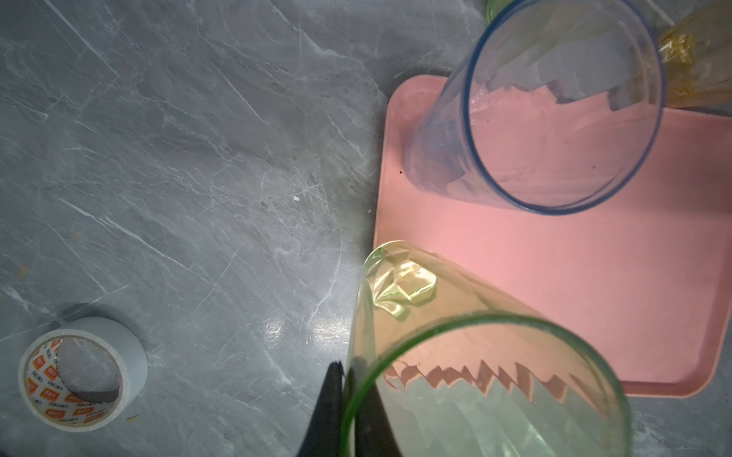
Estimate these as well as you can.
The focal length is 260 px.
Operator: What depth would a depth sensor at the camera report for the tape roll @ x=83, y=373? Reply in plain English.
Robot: Roughly 24.7 cm.
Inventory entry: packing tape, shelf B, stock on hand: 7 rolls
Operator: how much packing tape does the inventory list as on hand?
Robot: The inventory lists 7 rolls on hand.
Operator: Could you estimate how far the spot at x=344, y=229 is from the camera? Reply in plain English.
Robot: Depth: 24.6 cm.
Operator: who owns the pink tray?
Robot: Can't tell who owns it from a photo.
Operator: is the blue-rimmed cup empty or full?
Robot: Looks empty
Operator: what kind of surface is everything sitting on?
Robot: Grey marble-look surface with pale veins
